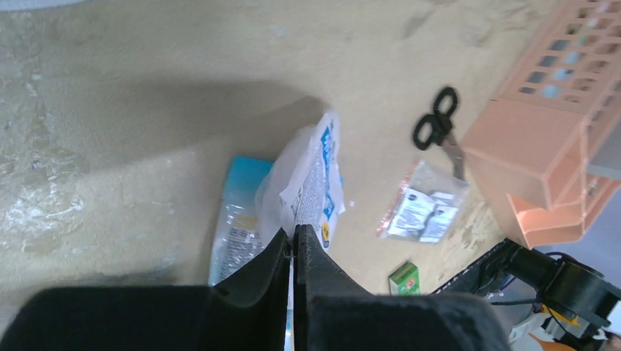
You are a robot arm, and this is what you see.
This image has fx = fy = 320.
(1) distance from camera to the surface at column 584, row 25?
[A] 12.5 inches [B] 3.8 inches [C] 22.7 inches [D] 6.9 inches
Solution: A
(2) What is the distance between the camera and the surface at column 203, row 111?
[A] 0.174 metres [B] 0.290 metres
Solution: A
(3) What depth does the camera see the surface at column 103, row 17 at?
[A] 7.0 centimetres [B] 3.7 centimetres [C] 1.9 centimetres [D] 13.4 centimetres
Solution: D
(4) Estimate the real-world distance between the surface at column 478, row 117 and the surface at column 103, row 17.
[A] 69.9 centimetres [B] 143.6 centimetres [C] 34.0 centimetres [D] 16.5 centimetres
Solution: C
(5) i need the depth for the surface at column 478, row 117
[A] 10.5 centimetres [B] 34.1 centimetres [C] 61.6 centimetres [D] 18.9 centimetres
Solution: B
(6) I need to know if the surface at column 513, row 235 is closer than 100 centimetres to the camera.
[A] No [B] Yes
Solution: B
